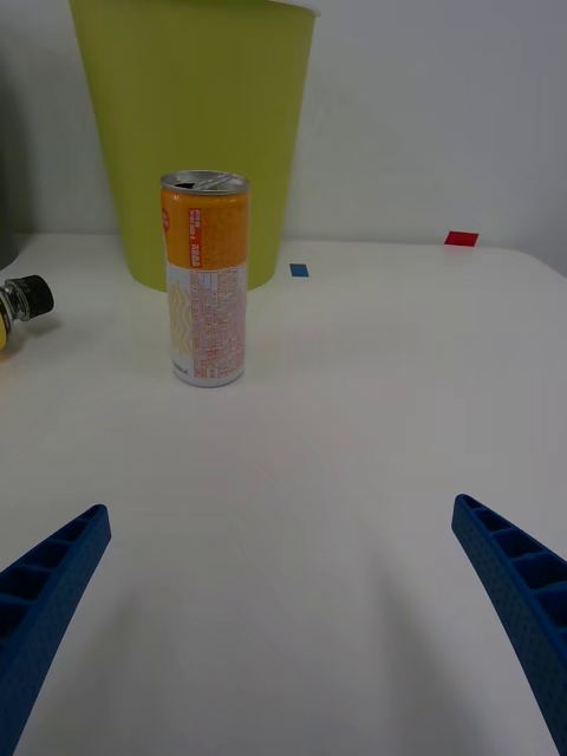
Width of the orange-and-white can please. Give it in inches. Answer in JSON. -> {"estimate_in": 1.9}
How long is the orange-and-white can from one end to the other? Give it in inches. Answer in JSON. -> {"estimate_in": 5.5}
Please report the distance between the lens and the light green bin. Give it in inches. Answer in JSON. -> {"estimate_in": 14.0}
